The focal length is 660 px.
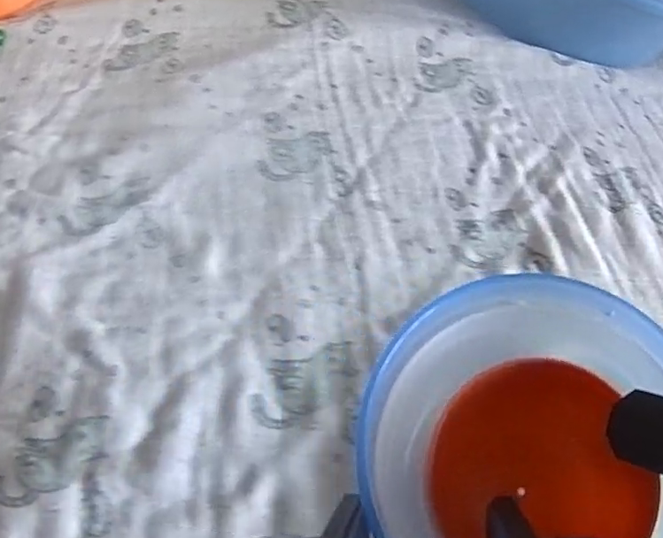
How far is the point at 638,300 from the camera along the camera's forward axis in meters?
0.314

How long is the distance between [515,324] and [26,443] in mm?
190

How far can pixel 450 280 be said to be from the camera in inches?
12.13

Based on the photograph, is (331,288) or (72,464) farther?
(331,288)

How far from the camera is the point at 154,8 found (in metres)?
0.404

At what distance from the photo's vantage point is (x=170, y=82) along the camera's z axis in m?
0.365

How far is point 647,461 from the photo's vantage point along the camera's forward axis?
125 millimetres

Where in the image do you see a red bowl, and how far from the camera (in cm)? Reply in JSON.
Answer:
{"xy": [526, 441], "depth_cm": 15.1}

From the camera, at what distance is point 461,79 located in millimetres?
405

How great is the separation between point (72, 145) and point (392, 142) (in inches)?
6.86

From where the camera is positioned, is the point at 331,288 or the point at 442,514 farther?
the point at 331,288

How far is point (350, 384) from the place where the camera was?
267mm

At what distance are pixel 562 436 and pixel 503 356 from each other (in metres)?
0.025

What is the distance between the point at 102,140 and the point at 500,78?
25.1 centimetres

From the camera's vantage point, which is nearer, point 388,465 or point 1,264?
point 388,465

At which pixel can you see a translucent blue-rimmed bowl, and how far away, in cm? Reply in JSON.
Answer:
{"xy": [535, 352], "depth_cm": 16.1}

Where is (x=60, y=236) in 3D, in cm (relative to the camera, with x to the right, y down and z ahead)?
(-12.8, -1.8, 29.3)

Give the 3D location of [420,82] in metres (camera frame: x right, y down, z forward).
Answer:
(0.053, -0.117, 0.398)

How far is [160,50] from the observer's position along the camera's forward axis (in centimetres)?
38.5
